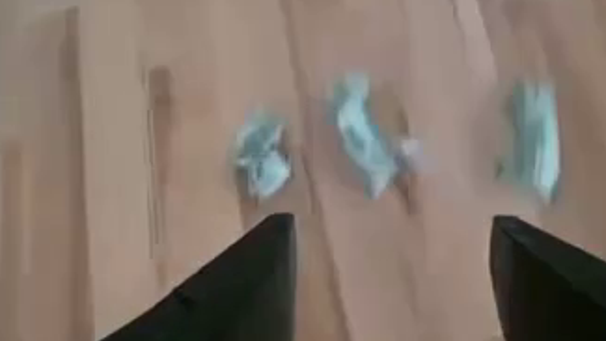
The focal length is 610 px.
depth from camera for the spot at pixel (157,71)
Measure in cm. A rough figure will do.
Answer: 33 cm.
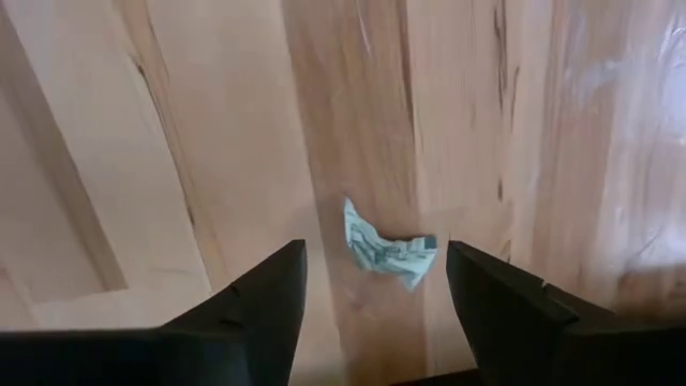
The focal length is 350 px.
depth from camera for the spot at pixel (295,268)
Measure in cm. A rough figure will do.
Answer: 9 cm.
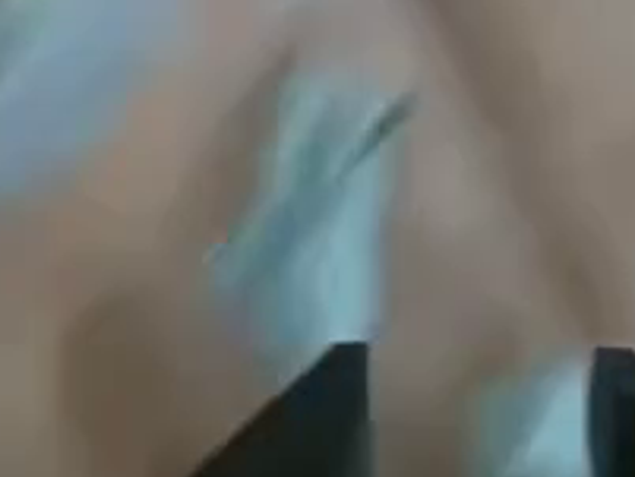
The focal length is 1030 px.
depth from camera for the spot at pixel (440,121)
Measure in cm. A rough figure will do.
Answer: 15 cm.
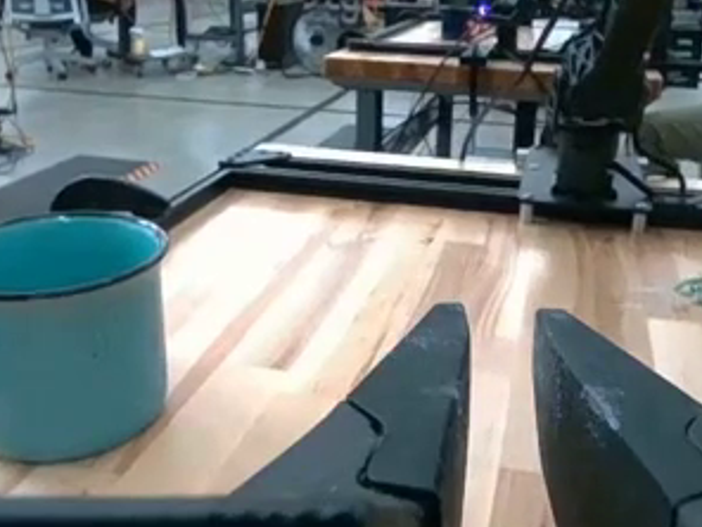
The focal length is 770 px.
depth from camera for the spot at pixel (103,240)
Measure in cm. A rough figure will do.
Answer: 43 cm.
